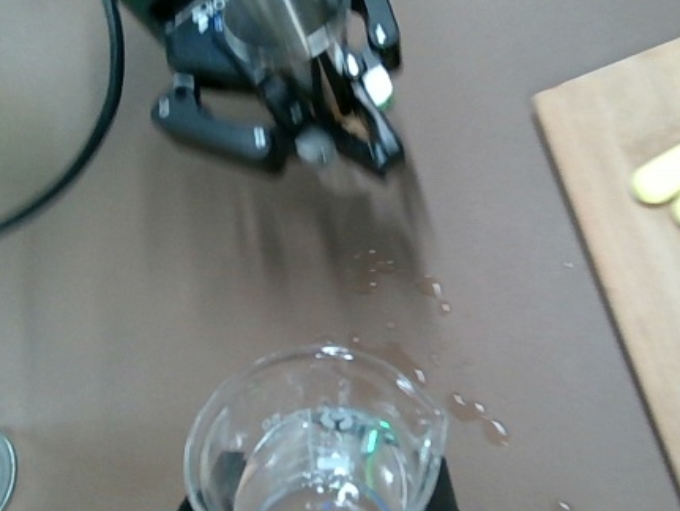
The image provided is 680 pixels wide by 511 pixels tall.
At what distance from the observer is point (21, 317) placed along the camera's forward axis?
0.476 m

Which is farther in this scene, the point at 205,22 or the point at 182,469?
the point at 182,469

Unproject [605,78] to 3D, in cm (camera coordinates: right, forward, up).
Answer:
(15.2, 34.2, 10.2)

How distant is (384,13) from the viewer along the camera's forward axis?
25.0cm

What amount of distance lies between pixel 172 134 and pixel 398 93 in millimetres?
188

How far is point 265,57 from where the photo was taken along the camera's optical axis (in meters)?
0.238

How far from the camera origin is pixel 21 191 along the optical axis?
51.7 centimetres

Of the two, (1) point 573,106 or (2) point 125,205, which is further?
(2) point 125,205

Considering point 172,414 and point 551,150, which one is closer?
point 551,150

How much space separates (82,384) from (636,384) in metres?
0.360

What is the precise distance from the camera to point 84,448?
42.0 cm

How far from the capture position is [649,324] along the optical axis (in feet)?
0.974

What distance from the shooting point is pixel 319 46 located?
231 mm

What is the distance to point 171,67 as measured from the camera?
26.5 centimetres

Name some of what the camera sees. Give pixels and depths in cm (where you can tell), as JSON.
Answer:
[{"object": "clear glass beaker", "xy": [321, 494]}, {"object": "wooden cutting board", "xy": [650, 295], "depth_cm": 30.0}, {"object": "metal cup", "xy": [289, 11], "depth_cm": 23.6}]

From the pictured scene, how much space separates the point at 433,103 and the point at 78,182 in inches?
11.38

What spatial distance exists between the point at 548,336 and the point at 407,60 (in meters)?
0.209

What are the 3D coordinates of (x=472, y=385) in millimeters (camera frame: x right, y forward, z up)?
(74, 337, -73)
